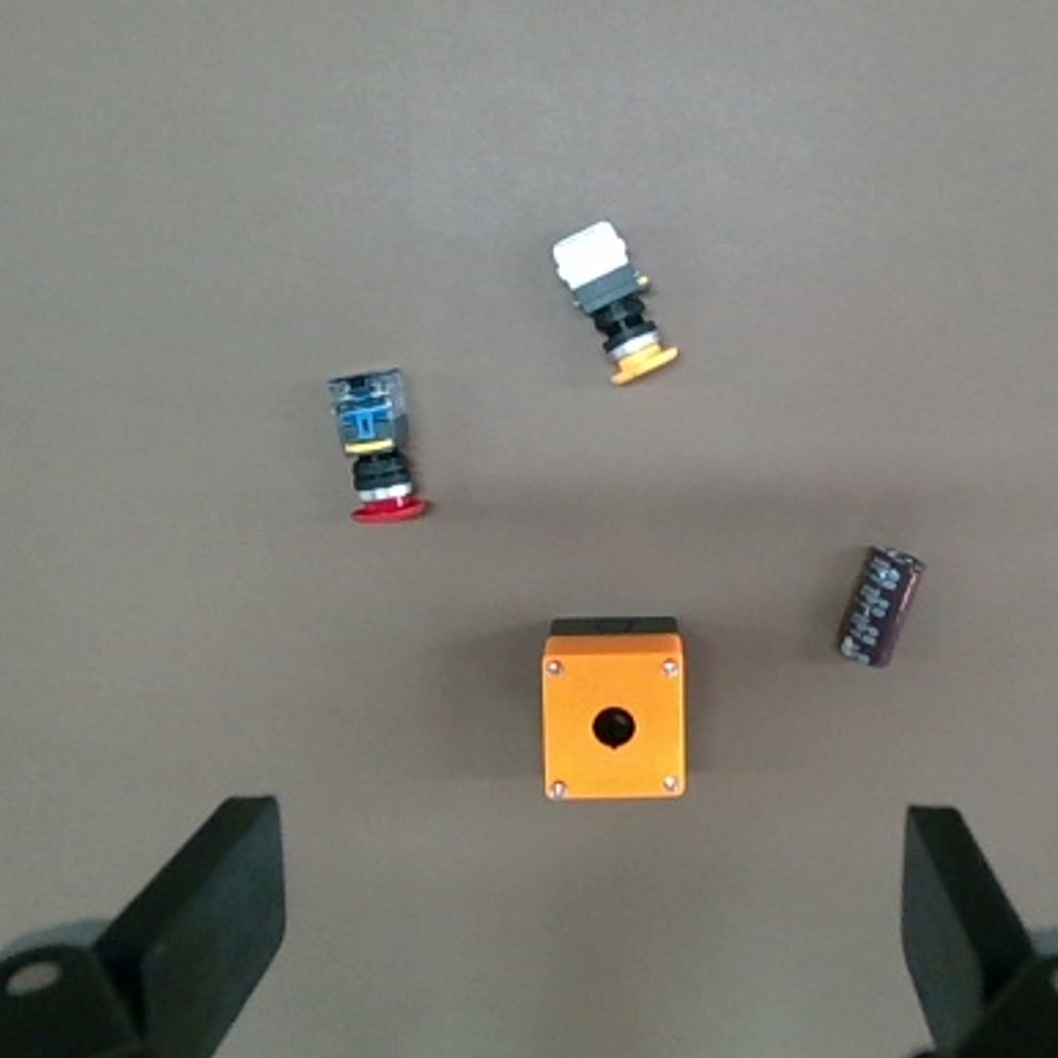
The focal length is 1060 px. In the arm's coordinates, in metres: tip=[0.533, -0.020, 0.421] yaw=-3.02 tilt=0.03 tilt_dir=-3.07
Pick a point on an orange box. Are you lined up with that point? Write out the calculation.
Orange box: pixel (607, 672)
Where the gripper would land: (623, 464)
Offset right in the picture ≈ -0.010 m
Offset up in the picture ≈ -0.100 m
Picture right, in the arm's axes = (cos(yaw), sin(yaw)) = (cos(-3.02), sin(-3.02)) = (-0.993, -0.121)
Picture up, in the arm's axes = (-sin(yaw), cos(yaw)) = (0.121, -0.993)
Move = offset right * picture right + offset up * picture up = -0.010 * (-0.993, -0.121) + (-0.100) * (0.121, -0.993) = (-0.002, 0.101) m
New position = tip + move = (0.533, -0.020) + (-0.002, 0.101) = (0.531, 0.081) m
Length of the move = sqrt((-0.002)^2 + 0.101^2) = 0.101 m
Lined up (within 0.02 m)? 0.101 >= 0.02, so no
